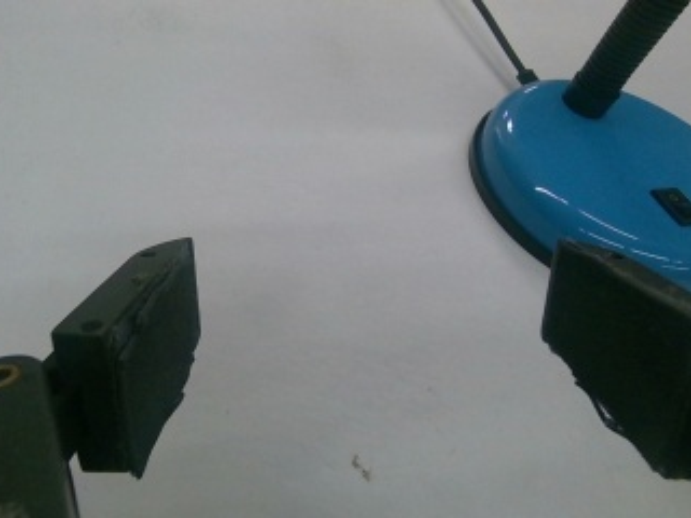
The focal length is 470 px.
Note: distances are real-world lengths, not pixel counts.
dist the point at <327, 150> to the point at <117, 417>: 0.182 m
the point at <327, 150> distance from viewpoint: 0.228 m
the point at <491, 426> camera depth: 0.159 m
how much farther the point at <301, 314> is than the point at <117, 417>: 0.106 m
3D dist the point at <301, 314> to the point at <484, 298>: 0.076 m
